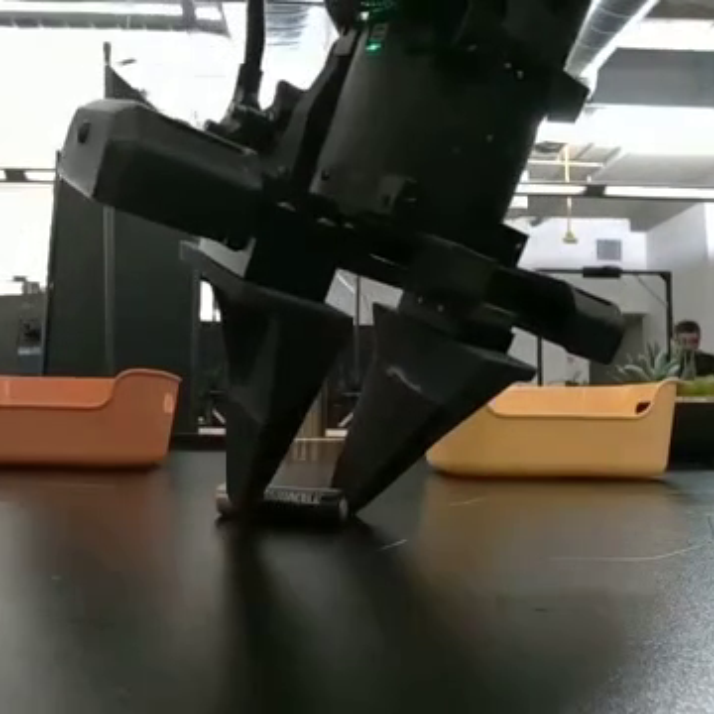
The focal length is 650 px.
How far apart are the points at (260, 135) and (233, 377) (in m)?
0.079
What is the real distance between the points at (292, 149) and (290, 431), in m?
0.085
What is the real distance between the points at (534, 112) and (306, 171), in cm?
6.5
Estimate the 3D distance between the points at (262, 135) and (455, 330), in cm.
8.8
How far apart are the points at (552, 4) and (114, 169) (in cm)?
11.6
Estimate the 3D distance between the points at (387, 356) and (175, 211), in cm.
11.4
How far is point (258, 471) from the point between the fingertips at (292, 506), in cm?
3.3
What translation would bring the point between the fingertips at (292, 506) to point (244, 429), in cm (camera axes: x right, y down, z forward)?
-1.3, -2.8, -2.7
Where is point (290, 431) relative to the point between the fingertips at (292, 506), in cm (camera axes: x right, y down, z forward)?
0.0, -2.9, -3.4
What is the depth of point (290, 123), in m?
0.199
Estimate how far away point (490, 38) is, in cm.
15.4
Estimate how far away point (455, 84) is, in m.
0.160
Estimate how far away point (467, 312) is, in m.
0.208
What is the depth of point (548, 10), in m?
0.160
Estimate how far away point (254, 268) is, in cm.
15.3
